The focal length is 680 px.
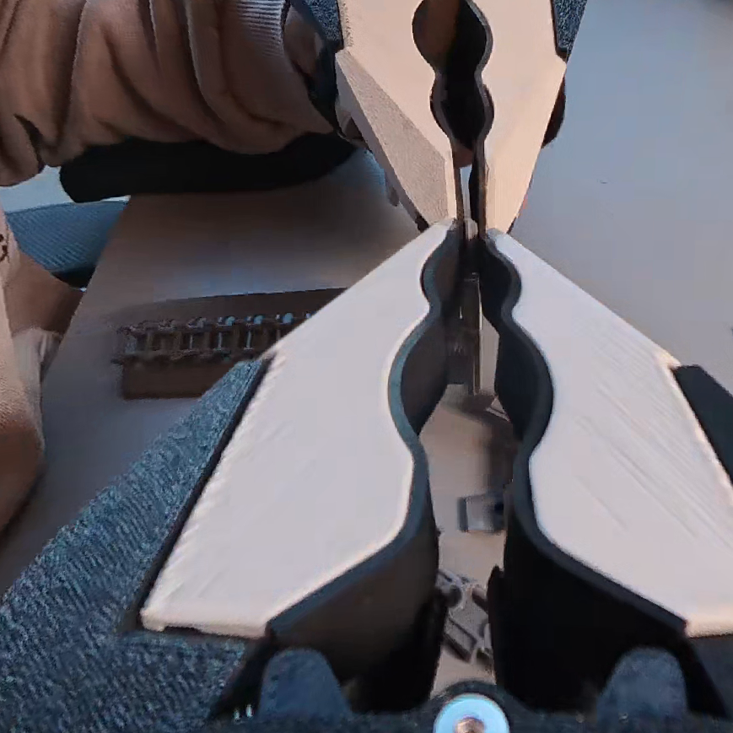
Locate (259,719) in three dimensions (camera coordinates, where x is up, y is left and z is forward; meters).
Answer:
(-0.027, 0.007, 0.058)

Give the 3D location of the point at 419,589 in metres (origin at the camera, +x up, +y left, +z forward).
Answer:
(-0.023, -0.007, 0.076)

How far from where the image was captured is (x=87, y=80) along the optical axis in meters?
0.348

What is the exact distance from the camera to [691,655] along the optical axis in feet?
0.198

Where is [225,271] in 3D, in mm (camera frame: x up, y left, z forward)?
(46, 61, 323)

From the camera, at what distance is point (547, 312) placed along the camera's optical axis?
0.336 feet

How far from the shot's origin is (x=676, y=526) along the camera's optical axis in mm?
70

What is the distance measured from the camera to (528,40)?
17.4cm

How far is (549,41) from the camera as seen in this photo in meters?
0.173

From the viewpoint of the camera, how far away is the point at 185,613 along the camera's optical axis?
71 mm

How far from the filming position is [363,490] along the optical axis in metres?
0.079

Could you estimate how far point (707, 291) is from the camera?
0.799ft
